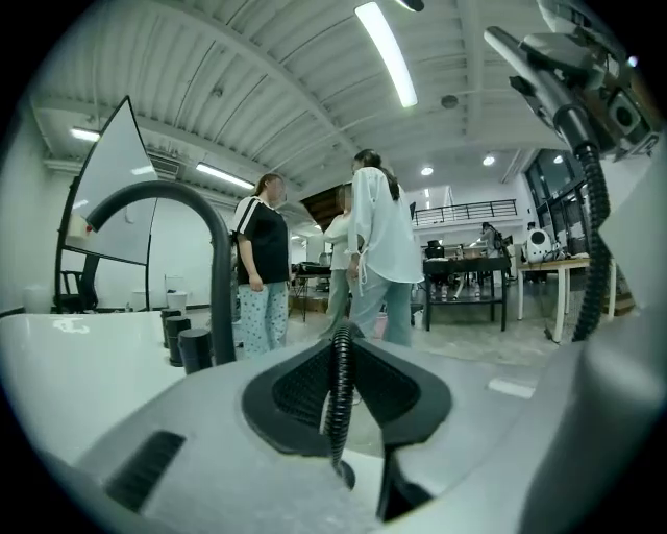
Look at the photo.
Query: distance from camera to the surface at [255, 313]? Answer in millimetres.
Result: 920 millimetres
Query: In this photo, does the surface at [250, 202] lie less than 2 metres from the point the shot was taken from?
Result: yes
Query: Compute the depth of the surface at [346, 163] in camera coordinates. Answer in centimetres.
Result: 274 centimetres
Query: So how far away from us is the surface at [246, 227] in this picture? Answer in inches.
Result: 34 inches
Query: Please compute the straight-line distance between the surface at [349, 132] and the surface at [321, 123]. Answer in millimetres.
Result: 459 millimetres
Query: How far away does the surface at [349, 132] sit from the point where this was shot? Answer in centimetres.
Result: 201 centimetres
